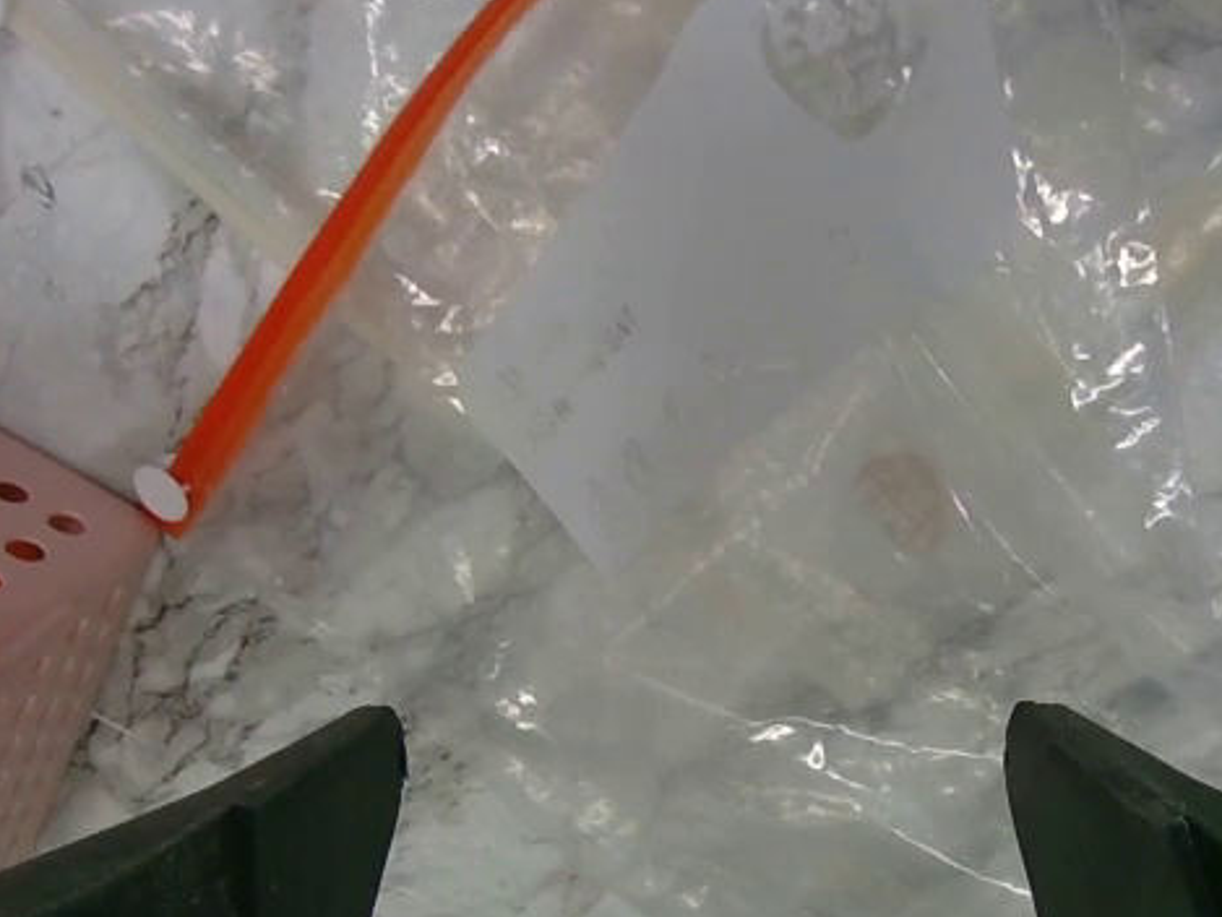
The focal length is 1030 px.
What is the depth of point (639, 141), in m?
0.223
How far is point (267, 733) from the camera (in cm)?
31.4
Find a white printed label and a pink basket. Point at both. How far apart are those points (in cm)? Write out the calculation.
White printed label: pixel (806, 183), depth ≈ 22.5 cm
Pink basket: pixel (29, 556), depth ≈ 23.7 cm
Gap in the image plane ≈ 19.8 cm
Depth gap = 23.7 - 22.5 = 1.2 cm
Straight-line distance = √(gap in the image plane² + depth gap²) = √(19.8² + 1.2²) = 19.8 cm
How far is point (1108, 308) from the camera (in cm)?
23.4
